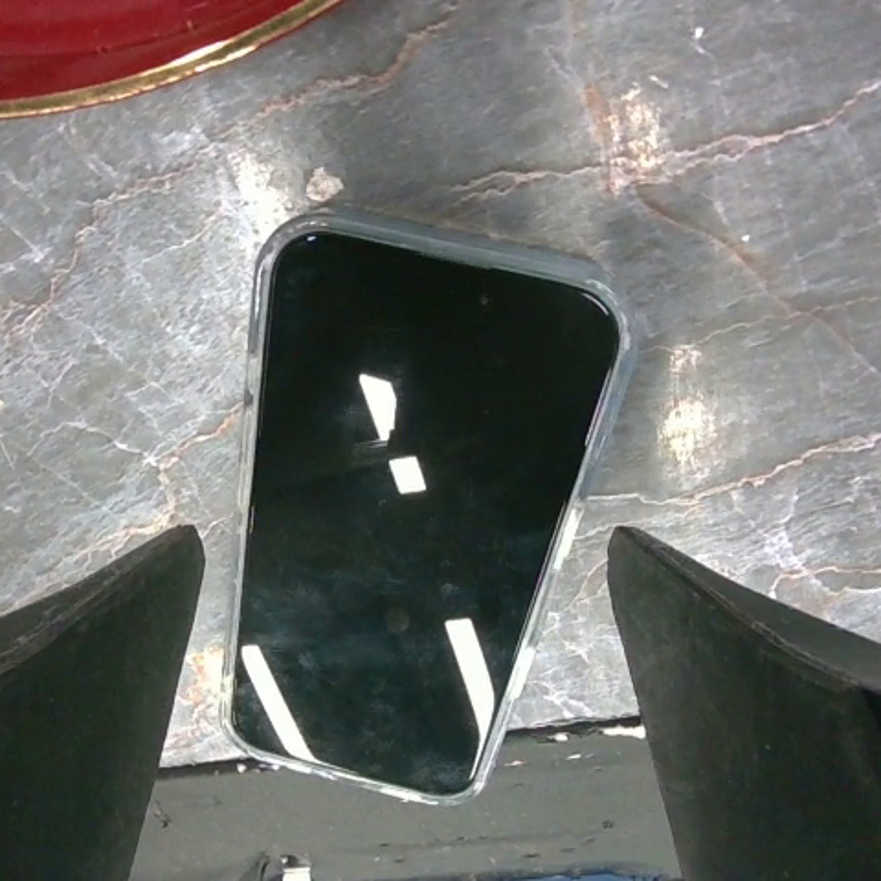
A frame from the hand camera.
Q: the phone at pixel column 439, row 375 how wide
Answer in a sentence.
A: A gripper closing on the phone at pixel column 439, row 375 needs an opening of about 0.073 meters.
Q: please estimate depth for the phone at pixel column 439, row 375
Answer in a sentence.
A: From where the picture was taken, the phone at pixel column 439, row 375 is about 0.144 meters away.
